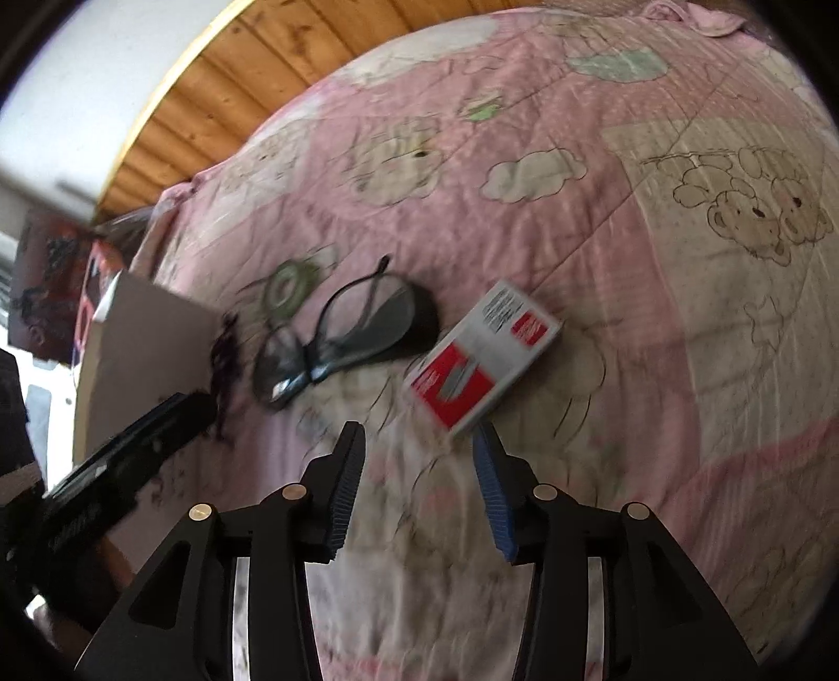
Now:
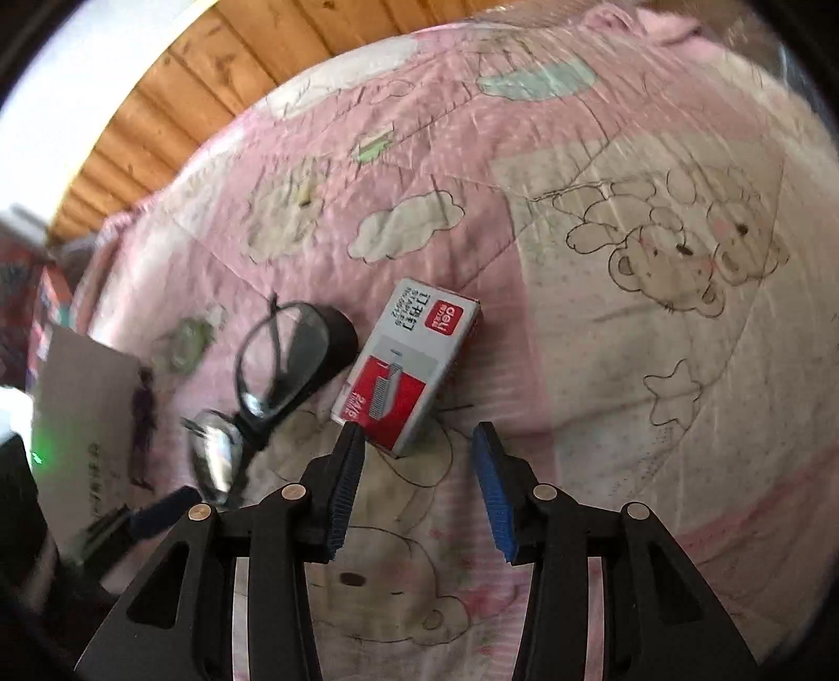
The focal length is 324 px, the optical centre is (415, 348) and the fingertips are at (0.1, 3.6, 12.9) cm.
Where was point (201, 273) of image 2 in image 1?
[299, 221]
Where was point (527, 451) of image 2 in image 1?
[668, 359]
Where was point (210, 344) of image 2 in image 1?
[319, 282]
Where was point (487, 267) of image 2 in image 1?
[615, 211]
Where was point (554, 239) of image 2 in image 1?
[663, 194]
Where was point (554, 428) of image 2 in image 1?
[687, 339]
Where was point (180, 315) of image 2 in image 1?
[275, 261]
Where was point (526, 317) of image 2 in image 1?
[653, 250]
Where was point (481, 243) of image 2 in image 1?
[607, 192]
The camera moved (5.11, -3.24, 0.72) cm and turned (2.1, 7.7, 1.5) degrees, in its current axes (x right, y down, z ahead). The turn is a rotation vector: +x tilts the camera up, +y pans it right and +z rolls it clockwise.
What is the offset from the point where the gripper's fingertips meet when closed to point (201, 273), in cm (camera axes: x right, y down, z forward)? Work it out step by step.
Same point in image 1: (299, 221)
Lens distortion: too large to triangulate
Estimated depth ≈ 23.9 cm
Right of the camera ≈ -19.2 cm
Down from the camera ≈ -6.8 cm
From the fingertips = (right, down, depth) − fingertips = (-19.2, -6.8, 23.9) − (0.1, 3.6, 12.9) = (-19.3, -10.4, 11.0) cm
Between the fingers? no
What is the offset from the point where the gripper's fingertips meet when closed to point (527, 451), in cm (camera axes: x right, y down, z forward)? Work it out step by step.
Same point in image 1: (668, 359)
Lens distortion: too large to triangulate
Estimated depth ≈ 11.5 cm
Right of the camera ≈ 4.3 cm
Down from the camera ≈ 3.9 cm
From the fingertips = (right, down, depth) − fingertips = (4.3, 3.9, 11.5) − (0.1, 3.6, 12.9) = (4.2, 0.3, -1.4) cm
Between the fingers? maybe
